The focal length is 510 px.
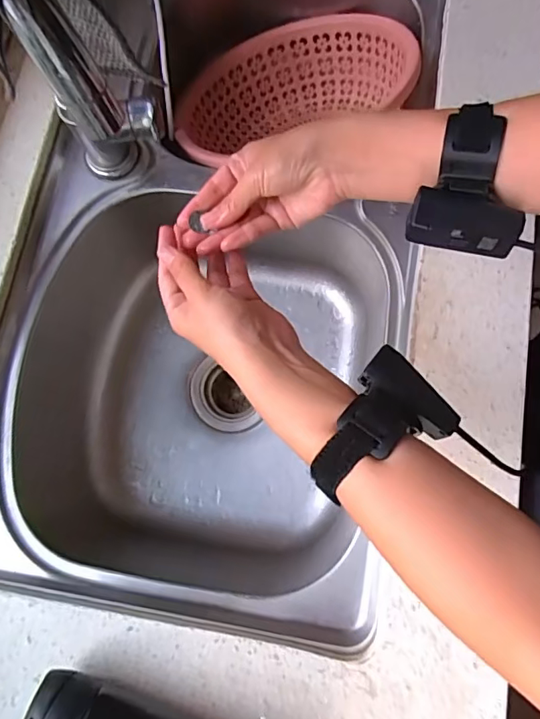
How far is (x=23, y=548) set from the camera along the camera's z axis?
1.623ft

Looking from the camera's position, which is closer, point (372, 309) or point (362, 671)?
point (362, 671)

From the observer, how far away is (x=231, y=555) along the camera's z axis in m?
0.629

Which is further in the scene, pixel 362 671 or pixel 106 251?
pixel 106 251

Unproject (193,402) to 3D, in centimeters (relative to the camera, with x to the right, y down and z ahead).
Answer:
(-10.1, 5.5, 70.3)

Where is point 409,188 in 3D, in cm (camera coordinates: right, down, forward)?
(9.9, -12.2, 35.0)

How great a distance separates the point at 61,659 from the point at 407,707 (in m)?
0.287

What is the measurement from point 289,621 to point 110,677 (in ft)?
0.500

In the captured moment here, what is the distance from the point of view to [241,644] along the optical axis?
1.466 ft

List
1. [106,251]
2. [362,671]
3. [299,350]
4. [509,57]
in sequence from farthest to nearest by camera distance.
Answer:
[106,251], [509,57], [362,671], [299,350]

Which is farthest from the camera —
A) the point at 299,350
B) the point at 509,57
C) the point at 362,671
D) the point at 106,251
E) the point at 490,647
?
the point at 106,251

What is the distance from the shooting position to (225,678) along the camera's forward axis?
1.447 ft

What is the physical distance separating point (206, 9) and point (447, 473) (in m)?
0.702

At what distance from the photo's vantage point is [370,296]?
1.979 ft

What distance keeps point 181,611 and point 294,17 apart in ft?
2.410

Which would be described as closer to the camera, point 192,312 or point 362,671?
point 192,312

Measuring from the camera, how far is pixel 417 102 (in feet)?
1.946

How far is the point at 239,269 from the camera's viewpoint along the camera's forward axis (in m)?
0.413

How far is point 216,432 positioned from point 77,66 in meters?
0.523

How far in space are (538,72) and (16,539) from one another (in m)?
0.713

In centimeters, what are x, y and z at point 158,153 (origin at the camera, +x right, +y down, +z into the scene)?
(-12.2, -22.9, 55.6)

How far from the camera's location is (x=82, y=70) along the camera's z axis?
0.735ft

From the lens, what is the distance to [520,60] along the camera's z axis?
0.528m
